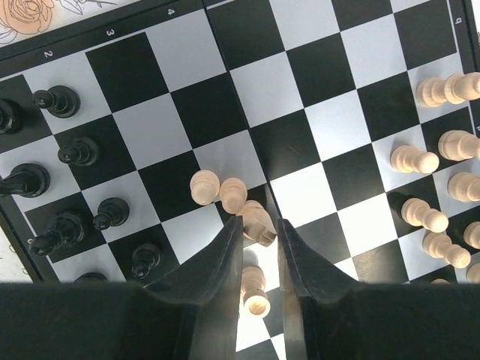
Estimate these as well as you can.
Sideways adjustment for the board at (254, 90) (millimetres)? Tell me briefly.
About 4 mm to the left.
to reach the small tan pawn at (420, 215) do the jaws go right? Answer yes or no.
Yes
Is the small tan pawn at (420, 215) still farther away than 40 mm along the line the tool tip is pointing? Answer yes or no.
No
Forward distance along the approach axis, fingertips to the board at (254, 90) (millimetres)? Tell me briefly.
Something like 67 mm.
